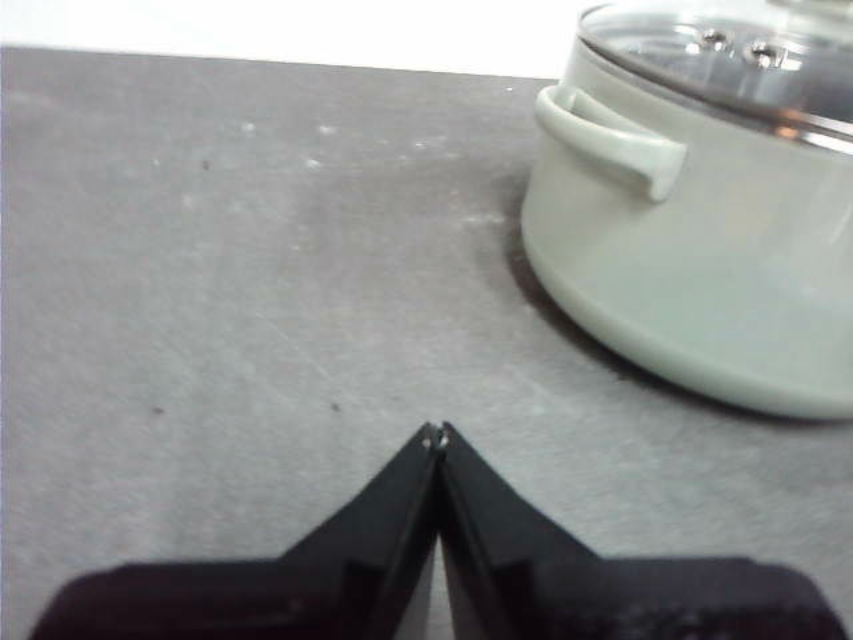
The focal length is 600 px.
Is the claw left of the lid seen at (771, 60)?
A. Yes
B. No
A

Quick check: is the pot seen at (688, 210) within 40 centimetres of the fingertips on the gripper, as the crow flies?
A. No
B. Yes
B

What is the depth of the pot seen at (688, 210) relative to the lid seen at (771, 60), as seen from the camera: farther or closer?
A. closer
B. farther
A

